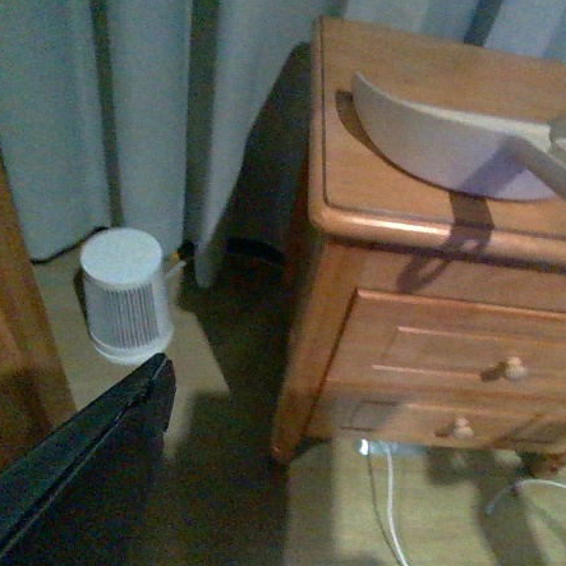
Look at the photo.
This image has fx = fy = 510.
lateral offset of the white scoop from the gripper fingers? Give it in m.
Right 0.104 meters
